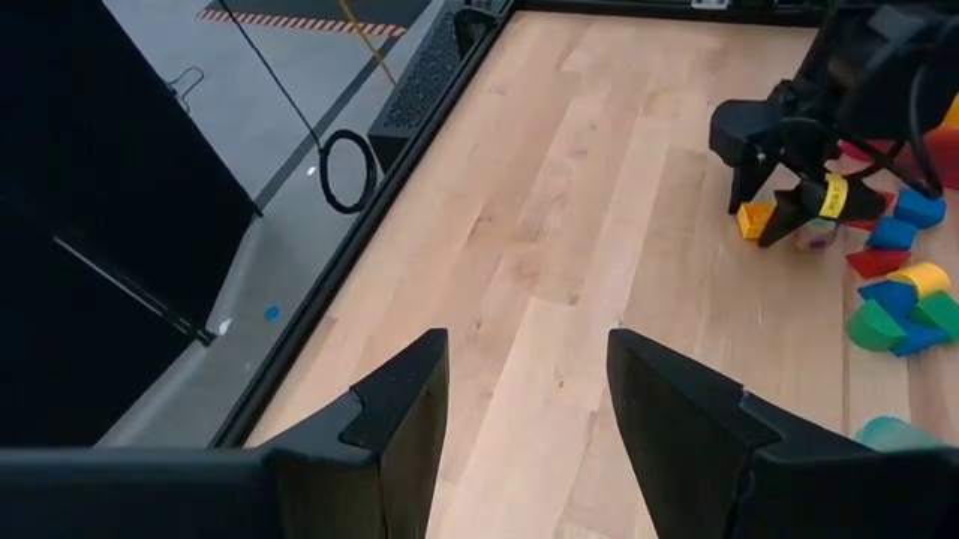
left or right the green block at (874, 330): Right.
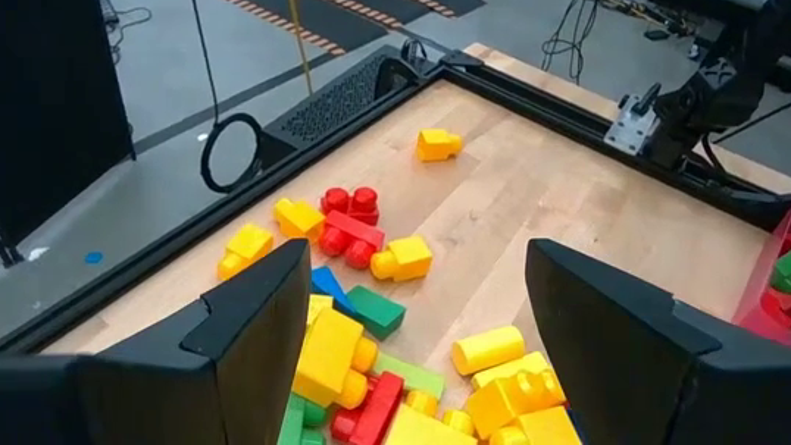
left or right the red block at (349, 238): Left.
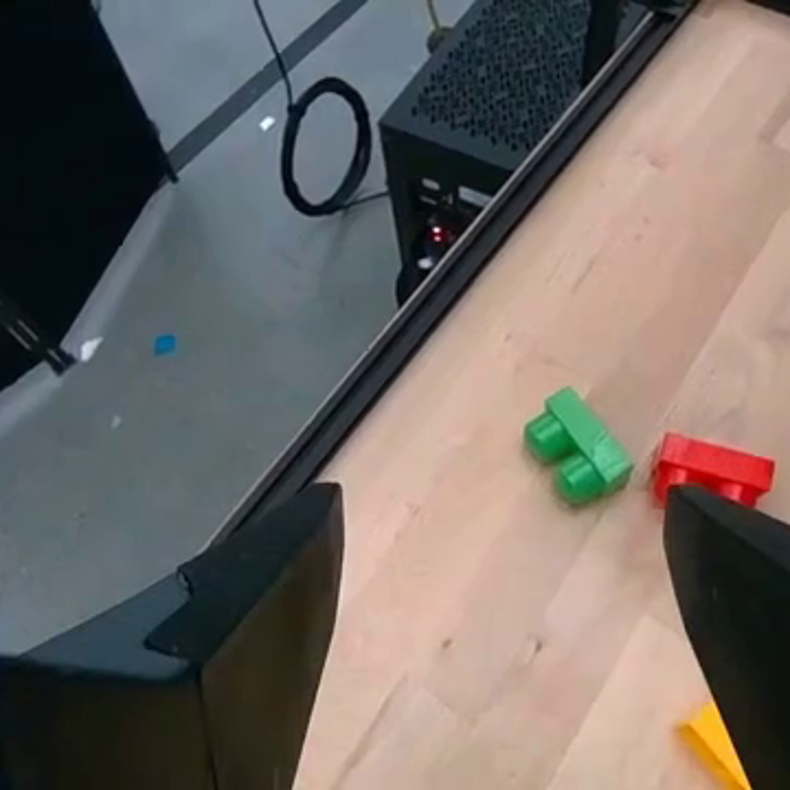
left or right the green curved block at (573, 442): Right.
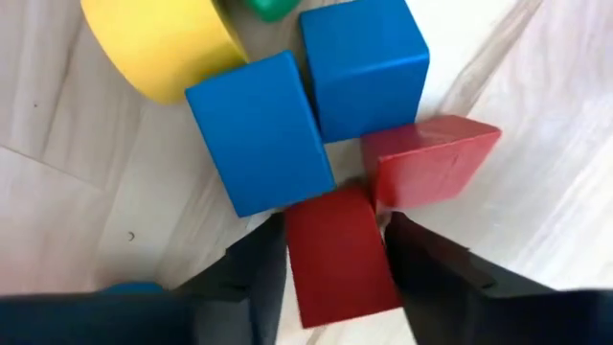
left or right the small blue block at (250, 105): Left.
